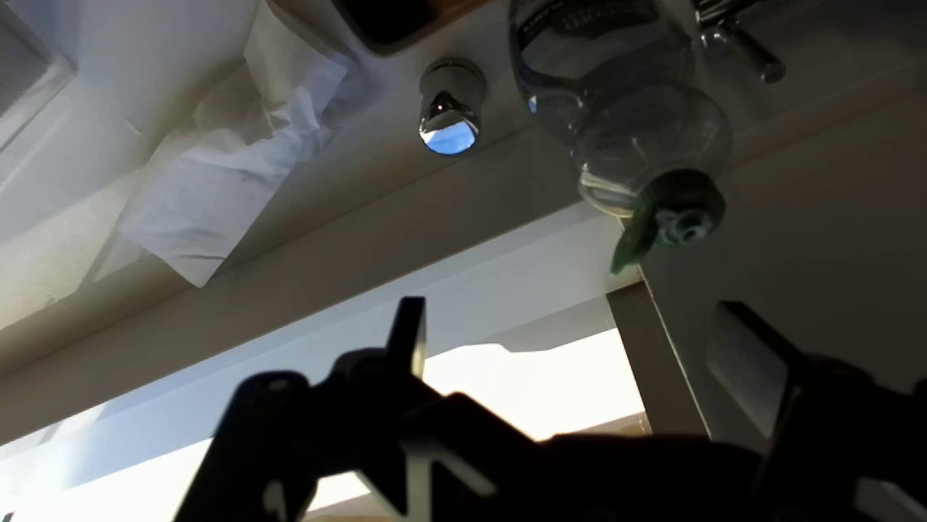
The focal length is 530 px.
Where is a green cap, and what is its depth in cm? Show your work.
Pixel: (677, 214)
Edge pixels: (648, 184), (671, 245)
Size in the image = sqrt((671 - 648)**2 + (245 - 184)**2) = 65 px
Actual size ~ 2.4 cm
Distance from the camera = focal length * actual size / size in the image = 530 * 2.4 / 65 = 19.6 cm
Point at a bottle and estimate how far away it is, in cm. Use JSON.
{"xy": [603, 55], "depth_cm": 23.6}
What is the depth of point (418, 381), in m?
0.112
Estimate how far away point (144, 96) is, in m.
0.367
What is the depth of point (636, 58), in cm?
22.9
